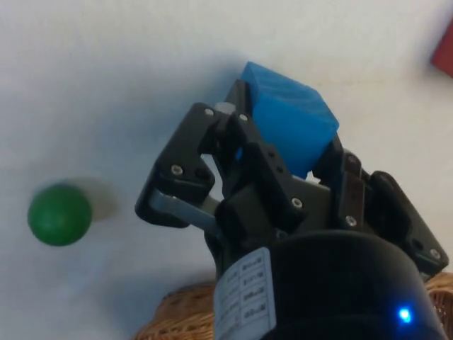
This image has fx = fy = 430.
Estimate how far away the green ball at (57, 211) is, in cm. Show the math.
Physical size ≈ 4.1 cm
Opposite edges: (46, 189), (73, 242)
Size in the image = sqrt((73 - 46)^2 + (242 - 189)^2) = 59 px
Distance = focal length * physical size / size in the image = 430 * 4.1 / 59 = 29.9 cm
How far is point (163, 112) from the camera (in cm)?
29.3
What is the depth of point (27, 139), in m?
0.293
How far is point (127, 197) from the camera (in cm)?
33.0
